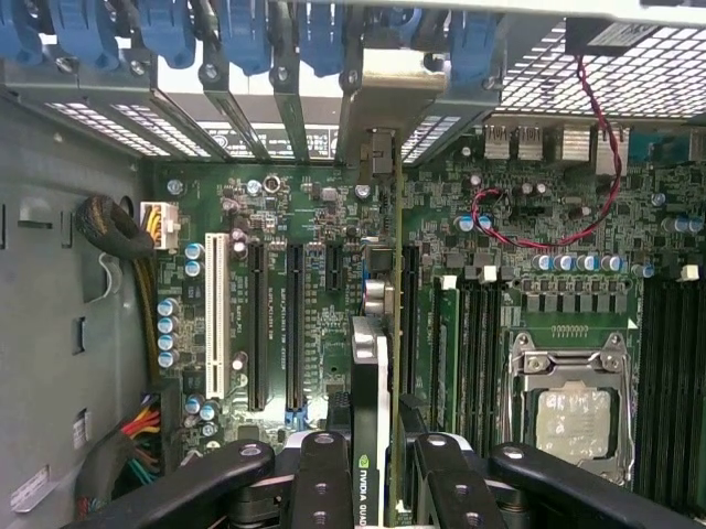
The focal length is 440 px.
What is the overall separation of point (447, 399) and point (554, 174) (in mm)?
139

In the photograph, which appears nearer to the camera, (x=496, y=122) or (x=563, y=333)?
(x=496, y=122)

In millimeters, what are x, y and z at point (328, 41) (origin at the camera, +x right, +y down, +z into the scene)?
(-6, -61, 114)

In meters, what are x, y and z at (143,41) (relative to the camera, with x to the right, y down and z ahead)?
(-0.054, -0.059, 0.112)

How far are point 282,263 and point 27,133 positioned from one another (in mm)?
125

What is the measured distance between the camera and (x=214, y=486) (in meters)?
0.084

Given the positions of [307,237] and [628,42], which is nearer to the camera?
[628,42]

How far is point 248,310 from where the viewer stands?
234mm

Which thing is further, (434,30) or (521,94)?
(521,94)

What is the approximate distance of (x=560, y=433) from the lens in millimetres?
244

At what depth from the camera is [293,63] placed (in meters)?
0.123

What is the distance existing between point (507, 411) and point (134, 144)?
23.6 centimetres

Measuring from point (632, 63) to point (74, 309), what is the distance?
0.736 feet

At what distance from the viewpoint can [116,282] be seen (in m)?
0.197

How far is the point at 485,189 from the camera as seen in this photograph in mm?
237

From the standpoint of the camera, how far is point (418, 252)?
0.237 m

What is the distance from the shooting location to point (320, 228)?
0.237m
